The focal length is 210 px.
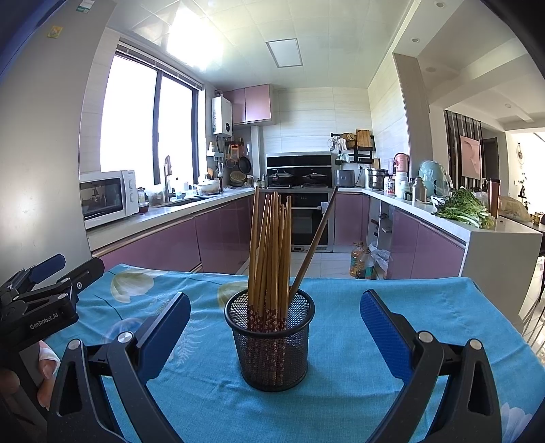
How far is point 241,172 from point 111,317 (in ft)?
9.055

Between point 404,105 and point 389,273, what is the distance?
1.443m

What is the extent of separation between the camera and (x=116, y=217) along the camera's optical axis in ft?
2.641

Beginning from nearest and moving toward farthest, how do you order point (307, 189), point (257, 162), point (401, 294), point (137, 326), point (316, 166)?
point (137, 326) → point (401, 294) → point (307, 189) → point (316, 166) → point (257, 162)

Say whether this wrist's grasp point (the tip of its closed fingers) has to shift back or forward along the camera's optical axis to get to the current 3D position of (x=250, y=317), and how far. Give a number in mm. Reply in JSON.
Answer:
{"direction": "forward", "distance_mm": 82}

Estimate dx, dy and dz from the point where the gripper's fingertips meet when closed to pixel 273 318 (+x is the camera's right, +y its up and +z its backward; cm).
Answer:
(-0.1, -4.9, -7.5)

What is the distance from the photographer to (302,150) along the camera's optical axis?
2.738 m

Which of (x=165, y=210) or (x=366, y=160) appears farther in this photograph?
(x=366, y=160)

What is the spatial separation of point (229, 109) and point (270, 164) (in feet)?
3.208

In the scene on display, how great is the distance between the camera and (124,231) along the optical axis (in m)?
0.682

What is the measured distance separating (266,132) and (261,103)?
1.531 feet

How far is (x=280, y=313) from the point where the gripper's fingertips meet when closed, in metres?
0.092

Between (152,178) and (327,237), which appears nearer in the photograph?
(152,178)

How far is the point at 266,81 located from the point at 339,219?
6.742 ft

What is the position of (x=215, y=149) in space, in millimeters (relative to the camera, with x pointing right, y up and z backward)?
(-721, 1068, -2373)

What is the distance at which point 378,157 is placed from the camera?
7.772ft

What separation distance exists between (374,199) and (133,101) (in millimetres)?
2371

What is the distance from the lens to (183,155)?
2095 mm

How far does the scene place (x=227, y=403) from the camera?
16.6 cm

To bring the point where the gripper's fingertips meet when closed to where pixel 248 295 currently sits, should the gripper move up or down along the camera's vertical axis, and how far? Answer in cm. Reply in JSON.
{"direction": "down", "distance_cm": 2.8}

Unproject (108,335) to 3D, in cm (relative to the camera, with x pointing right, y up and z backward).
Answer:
(-27.4, -16.5, -23.5)

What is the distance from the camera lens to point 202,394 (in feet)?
0.570

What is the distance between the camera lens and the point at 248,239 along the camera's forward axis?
89.05 inches

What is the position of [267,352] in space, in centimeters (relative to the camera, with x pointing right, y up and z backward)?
(-0.5, -10.5, -16.7)

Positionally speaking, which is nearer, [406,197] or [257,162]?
[406,197]

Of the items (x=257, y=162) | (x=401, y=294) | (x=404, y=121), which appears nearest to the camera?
(x=401, y=294)

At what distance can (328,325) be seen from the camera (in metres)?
0.285
